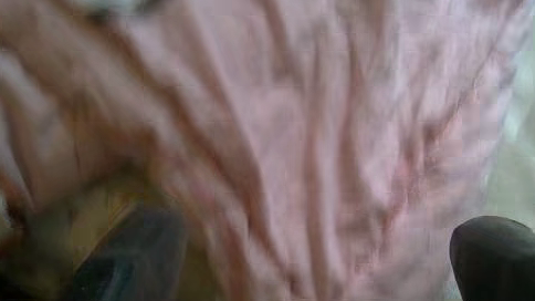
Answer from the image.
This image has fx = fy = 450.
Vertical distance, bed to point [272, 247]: 2.1 cm
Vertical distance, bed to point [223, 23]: 6.3 cm
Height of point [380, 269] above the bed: 1.6 cm
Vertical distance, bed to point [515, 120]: 0.0 cm
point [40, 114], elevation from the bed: 5.6 cm
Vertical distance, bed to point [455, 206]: 2.7 cm
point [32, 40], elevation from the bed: 7.5 cm
